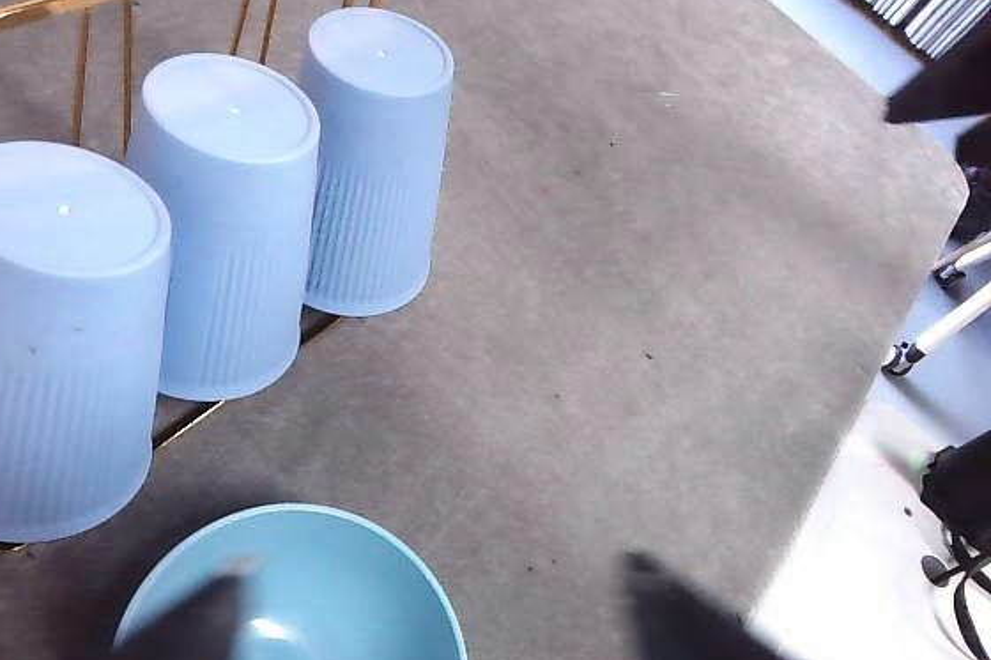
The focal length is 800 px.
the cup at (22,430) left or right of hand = left
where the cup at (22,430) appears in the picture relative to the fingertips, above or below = above
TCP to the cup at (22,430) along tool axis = 4.5 in
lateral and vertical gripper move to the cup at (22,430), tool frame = left by 4.9 in / down by 1.0 in
